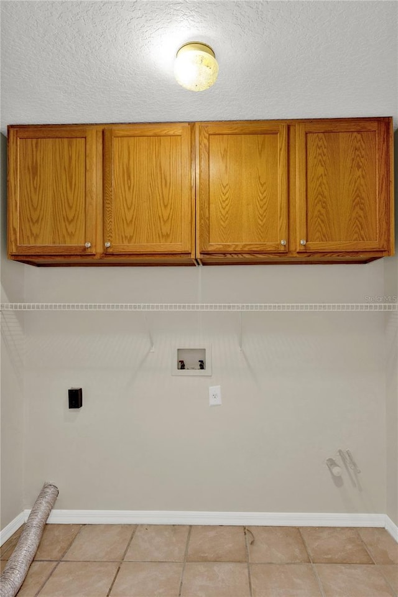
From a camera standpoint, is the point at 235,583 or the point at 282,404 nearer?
the point at 235,583

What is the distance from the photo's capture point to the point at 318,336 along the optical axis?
250 centimetres

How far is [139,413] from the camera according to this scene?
8.30 feet

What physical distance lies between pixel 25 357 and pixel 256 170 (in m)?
1.88

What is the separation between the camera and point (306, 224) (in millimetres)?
2125

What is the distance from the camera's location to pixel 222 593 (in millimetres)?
1836

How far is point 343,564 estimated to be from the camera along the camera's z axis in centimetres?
204

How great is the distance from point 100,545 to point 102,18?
2.60m

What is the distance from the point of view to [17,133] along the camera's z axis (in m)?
2.20

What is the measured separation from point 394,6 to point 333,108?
2.11 feet

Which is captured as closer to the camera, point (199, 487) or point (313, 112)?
point (313, 112)

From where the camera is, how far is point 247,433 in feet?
8.18

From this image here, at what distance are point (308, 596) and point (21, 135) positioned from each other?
280cm

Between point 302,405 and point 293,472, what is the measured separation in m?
0.43

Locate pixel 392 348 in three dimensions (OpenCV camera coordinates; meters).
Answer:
(1.18, 0.31, 2.37)

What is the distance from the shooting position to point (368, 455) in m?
2.46

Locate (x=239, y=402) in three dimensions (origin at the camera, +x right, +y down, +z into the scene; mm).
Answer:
(264, 675, 2506)

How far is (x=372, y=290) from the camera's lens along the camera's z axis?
246 cm

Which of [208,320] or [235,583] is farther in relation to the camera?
[208,320]

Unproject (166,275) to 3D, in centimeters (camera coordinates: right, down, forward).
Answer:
(-21, -15, 254)

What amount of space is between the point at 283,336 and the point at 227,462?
0.89 metres
